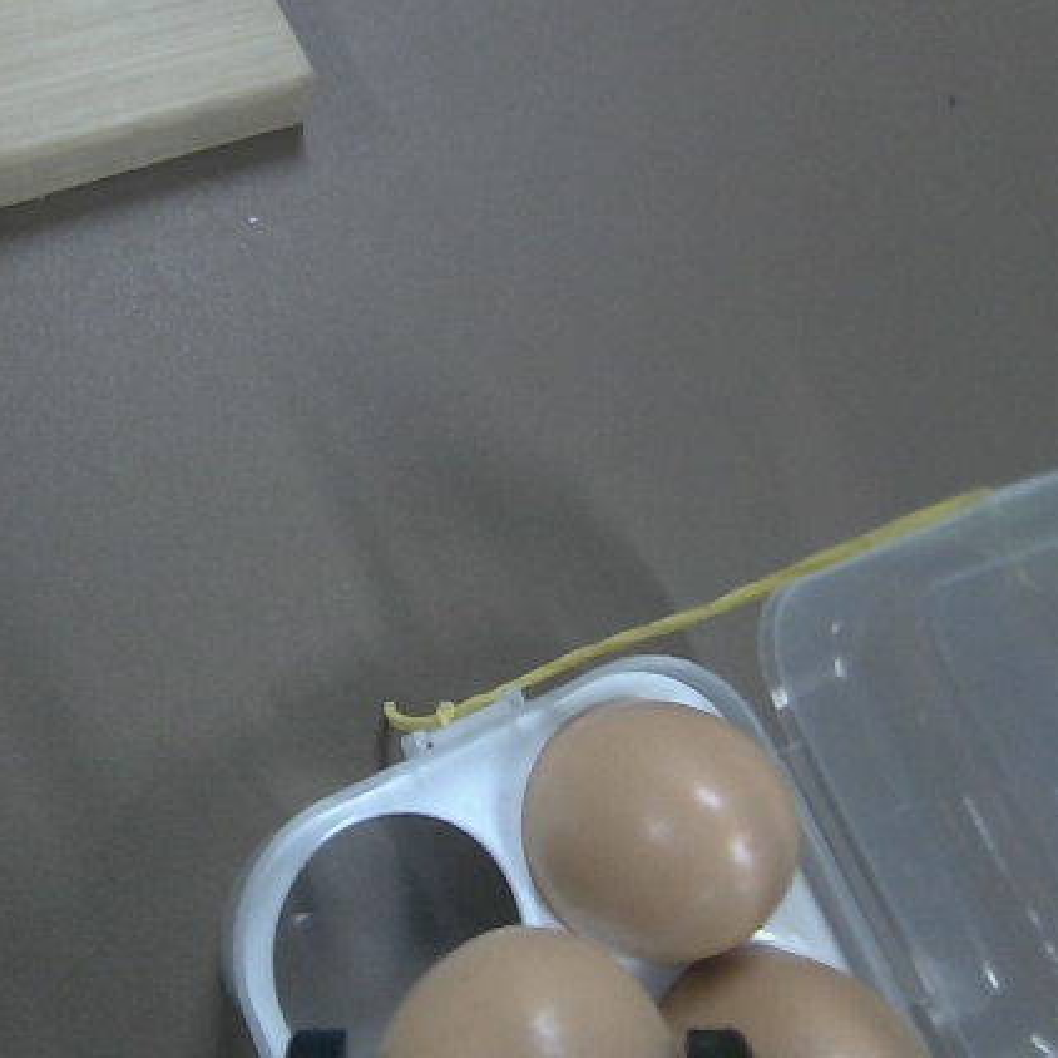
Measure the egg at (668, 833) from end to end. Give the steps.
Physical size ~ 4.4 cm
Opposite edges: (525, 833), (798, 833)
Size in pixels = 798 - 525 = 273 px
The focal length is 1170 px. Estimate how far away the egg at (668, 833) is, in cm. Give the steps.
Distance from the camera = focal length * physical size / size in pixels = 1170 * 4.4 / 273 = 18.9 cm
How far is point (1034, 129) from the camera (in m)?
0.34
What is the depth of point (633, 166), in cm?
29.3
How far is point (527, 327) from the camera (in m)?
0.27
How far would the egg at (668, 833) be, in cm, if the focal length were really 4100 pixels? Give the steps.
Distance from the camera = focal length * physical size / size in pixels = 4100 * 4.4 / 273 = 66.1 cm
